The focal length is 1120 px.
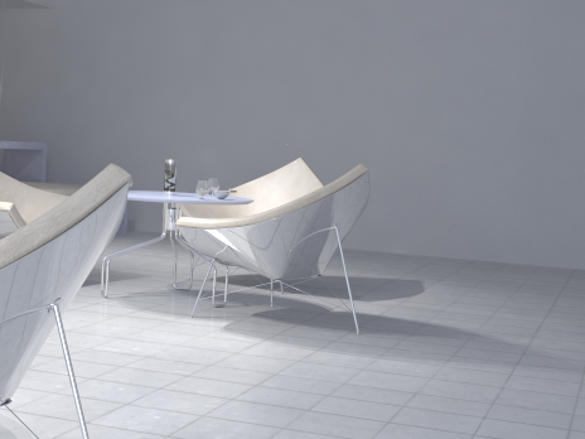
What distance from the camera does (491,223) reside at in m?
9.17

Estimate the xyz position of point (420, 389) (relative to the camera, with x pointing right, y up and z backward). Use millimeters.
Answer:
(437, -586, -3984)

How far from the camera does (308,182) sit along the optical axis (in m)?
6.84

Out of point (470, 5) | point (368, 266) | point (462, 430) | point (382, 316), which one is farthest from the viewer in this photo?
point (470, 5)

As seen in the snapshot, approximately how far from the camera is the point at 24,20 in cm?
1028

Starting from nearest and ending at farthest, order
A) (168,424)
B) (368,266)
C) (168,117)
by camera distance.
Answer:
(168,424) → (368,266) → (168,117)

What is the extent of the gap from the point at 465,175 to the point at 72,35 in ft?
12.4

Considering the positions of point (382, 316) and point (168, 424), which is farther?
point (382, 316)

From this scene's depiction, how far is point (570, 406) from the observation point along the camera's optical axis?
3889 mm

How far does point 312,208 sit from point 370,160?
178 inches

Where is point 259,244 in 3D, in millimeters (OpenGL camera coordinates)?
(-150, -108, -4974)

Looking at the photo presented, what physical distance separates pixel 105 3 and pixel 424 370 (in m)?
6.62

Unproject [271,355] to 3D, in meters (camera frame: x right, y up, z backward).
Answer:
(-0.08, -0.53, -4.41)

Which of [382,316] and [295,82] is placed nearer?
[382,316]

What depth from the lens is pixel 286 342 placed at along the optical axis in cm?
473

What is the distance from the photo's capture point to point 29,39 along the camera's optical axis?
10277 mm

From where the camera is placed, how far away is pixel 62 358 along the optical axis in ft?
13.2

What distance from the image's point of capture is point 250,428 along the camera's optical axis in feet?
10.7

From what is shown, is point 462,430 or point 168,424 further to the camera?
point 462,430

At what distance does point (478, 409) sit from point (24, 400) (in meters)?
1.46

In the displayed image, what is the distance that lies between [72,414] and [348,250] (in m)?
6.23

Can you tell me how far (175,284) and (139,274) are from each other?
446 millimetres

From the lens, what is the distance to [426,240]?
9.32m
